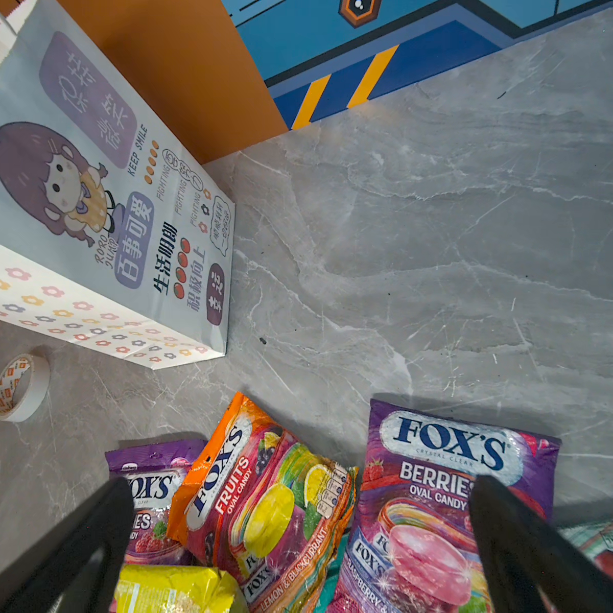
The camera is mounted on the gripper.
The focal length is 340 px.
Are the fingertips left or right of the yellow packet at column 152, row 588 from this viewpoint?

right

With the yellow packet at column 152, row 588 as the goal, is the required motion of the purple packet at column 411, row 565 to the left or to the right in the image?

left

